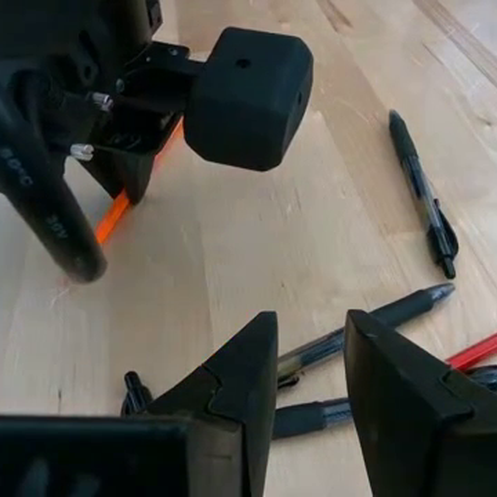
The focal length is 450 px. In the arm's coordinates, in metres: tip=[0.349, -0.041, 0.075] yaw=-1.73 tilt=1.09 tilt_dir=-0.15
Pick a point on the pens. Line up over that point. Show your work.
Pens: at (412, 307)
Where the gripper would land: (302, 449)
Offset right in the image ≈ 0.052 m
Offset up in the image ≈ 0.059 m
Image right, in the arm's axes = (cos(yaw), sin(yaw)) = (cos(-1.73), sin(-1.73)) = (-0.159, -0.987)
Image up, in the arm's axes = (-sin(yaw), cos(yaw)) = (0.987, -0.159)
Move = offset right × image right + offset up × image up = 0.052 × (-0.159, -0.987) + 0.059 × (0.987, -0.159) = (0.050, -0.061) m
Target = tip + move = (0.349, -0.041) + (0.050, -0.061) = (0.399, -0.102) m
Length of the move = √(0.050² + (-0.061)²) = 0.079 m
Already lined up (within 0.02 m)? 0.079 ≥ 0.02, so no
